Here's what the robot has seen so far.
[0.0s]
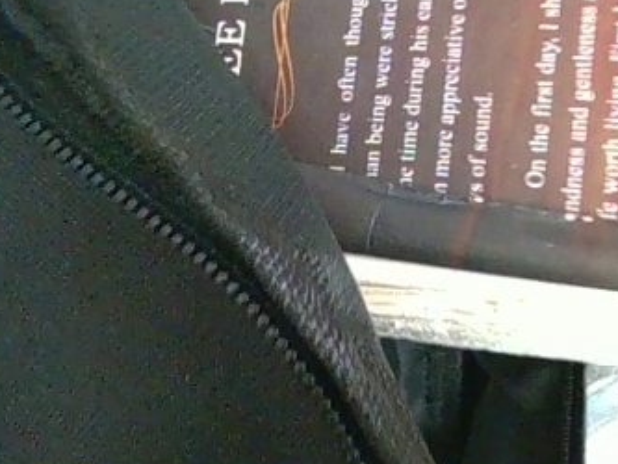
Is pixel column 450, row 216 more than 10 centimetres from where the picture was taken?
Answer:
yes
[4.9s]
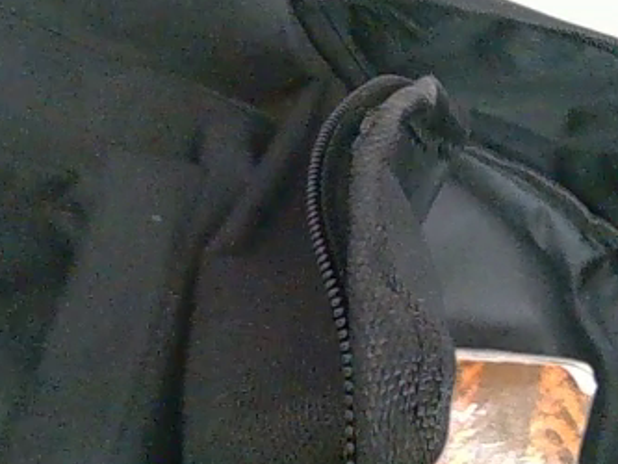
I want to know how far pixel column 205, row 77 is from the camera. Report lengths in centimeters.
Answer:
24.8
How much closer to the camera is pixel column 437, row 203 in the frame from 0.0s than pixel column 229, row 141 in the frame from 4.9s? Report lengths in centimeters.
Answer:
10.9
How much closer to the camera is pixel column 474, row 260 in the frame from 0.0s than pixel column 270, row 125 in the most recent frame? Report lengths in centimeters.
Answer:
11.5
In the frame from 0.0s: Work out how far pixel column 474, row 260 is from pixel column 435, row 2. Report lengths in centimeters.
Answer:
5.0
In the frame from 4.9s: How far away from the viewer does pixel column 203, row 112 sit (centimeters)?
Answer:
24.6
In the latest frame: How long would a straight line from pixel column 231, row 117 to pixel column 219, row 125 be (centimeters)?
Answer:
0.5
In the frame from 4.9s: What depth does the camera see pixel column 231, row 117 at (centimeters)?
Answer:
24.5
